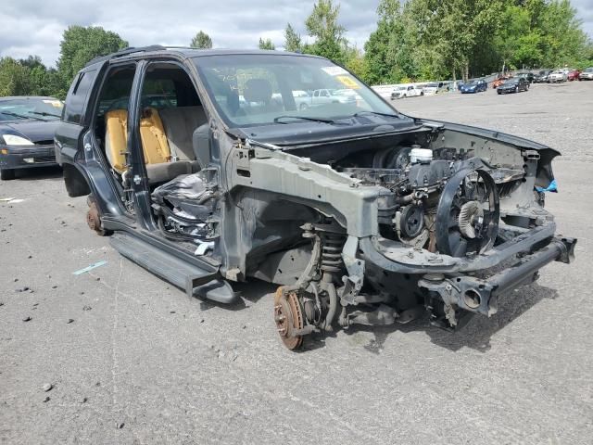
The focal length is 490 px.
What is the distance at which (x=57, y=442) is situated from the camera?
8.17 feet

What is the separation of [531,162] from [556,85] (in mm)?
45537

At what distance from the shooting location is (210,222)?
3824mm

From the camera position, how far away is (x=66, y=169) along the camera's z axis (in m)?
6.16

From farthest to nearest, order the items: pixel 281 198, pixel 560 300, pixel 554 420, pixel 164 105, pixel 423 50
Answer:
pixel 423 50 > pixel 164 105 > pixel 560 300 > pixel 281 198 > pixel 554 420

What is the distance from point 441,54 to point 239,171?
57771mm

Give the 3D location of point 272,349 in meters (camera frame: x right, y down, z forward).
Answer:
(-0.16, 0.86, 3.28)

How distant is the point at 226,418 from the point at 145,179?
273cm

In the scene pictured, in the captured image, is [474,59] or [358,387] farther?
[474,59]

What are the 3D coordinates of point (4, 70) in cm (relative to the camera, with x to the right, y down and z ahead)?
(-3954, -2049, 6562)

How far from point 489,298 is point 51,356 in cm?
288

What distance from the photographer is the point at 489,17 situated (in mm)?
53969

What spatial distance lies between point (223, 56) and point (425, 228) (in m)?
2.35

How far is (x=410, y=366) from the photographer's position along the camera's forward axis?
9.76ft

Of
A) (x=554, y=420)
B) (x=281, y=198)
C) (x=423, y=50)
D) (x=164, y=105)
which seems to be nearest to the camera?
(x=554, y=420)

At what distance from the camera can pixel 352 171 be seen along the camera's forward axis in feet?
11.7

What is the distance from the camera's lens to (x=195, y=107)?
548 centimetres

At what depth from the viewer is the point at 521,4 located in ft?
246

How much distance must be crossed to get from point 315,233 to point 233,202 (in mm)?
698

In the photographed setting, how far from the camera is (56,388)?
2965mm

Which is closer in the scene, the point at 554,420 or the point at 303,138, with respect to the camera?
the point at 554,420

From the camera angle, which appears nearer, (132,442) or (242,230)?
(132,442)

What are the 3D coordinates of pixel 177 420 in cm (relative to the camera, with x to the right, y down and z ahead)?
(-64, 107, 262)
